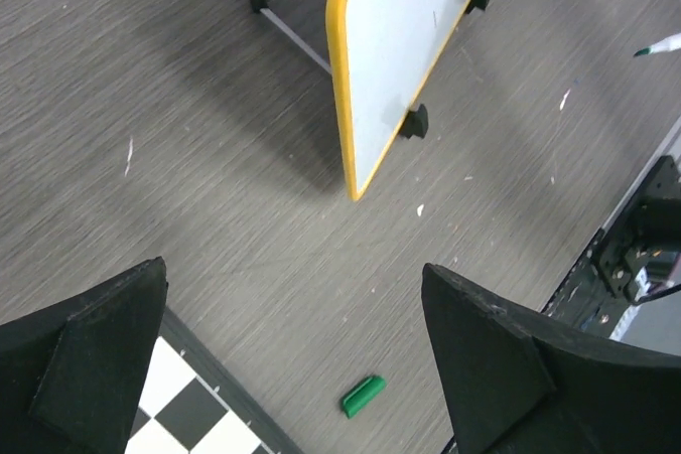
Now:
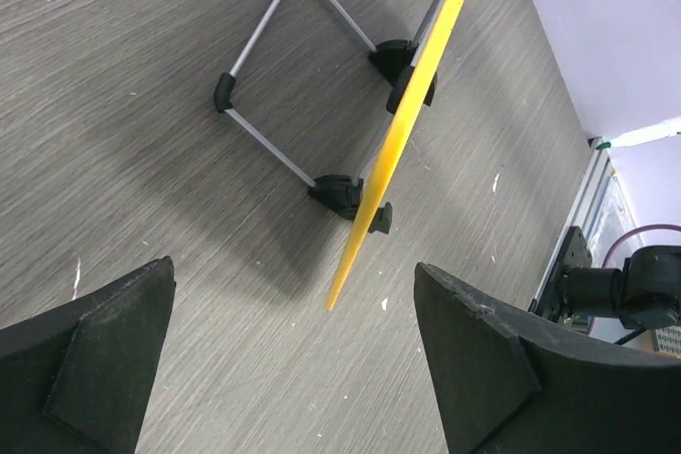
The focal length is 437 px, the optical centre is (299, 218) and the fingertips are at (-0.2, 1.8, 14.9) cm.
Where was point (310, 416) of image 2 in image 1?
[337, 300]
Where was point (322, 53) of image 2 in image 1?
out of view
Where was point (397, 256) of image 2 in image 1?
[437, 165]
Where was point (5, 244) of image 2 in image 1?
[73, 119]
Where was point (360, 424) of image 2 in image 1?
[386, 317]
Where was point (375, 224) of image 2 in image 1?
[408, 129]
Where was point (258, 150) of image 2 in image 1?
[294, 51]
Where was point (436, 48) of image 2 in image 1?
out of view
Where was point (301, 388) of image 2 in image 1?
[329, 274]
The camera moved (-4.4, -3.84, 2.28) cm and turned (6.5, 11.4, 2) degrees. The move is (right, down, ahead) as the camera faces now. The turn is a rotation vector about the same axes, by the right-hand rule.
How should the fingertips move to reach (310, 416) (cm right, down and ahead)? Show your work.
Same point in image 1: (337, 300)
Lens distortion: small
Without the rotation = (337, 300) rotated by (-6.5, -11.4, -2) degrees = (253, 353)
Parallax in y = 353 − 416 = -63 px
Pixels from centre = 353 − 218 = 135 px
Depth = (focal length × move down − pixels from centre × move ahead) / parallax = (437 × (-3.84) − 135 × 2.28) / (-63) = (-1678.08 − 307.8) / (-63) = -1985.88 / (-63) = 31.5 cm
Right of the camera = (x − centre x) × depth / focal length = (310 − 299) × 31.5 / 437 = 0.8 cm
Down from the camera = (y − centre y) × depth / focal length = (416 − 218) × 31.5 / 437 = 14.3 cm
Offset = (right, down, depth) − fingertips = (0.8, 14.3, 31.5) − (-0.2, 1.8, 14.9) = (1.0, 12.5, 16.6) cm
Between the fingers? no
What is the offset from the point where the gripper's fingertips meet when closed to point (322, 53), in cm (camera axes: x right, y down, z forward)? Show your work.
Same point in image 1: out of view, so can't triangulate
Estimated depth ≈ 35.3 cm
Right of the camera = (x − centre x) × depth / focal length = (322 − 299) × 35.3 / 437 = 1.9 cm
Down from the camera = (y − centre y) × depth / focal length = (53 − 218) × 35.3 / 437 = -13.3 cm
Offset = (right, down, depth) − fingertips = (1.9, -13.3, 35.3) − (-0.2, 1.8, 14.9) = (2.1, -15.1, 20.4) cm
Between the fingers? no
